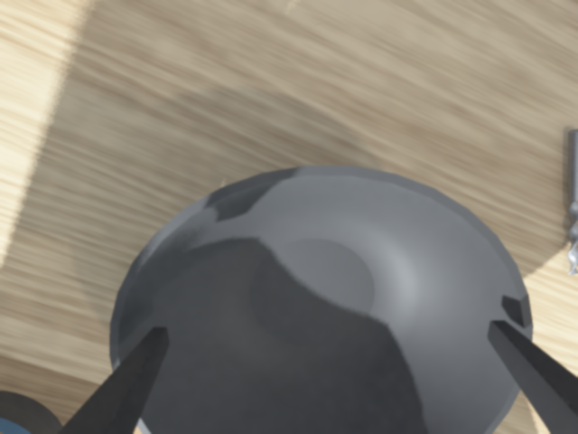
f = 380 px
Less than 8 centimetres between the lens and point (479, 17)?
no
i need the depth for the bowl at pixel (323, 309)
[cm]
17.7
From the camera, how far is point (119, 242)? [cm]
16.9
